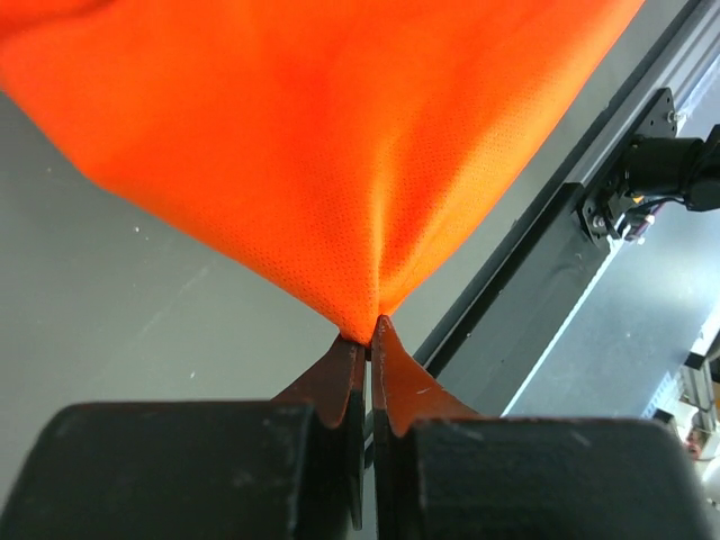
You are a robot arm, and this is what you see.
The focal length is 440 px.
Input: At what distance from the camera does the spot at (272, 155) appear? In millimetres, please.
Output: 149 millimetres
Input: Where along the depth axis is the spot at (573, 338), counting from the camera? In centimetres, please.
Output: 52.2 centimetres
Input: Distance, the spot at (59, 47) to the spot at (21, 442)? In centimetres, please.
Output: 19.1 centimetres
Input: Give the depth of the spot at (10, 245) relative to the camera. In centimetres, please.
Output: 20.1 centimetres
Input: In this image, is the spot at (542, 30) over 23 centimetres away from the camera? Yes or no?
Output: no
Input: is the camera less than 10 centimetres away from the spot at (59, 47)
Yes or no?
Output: no
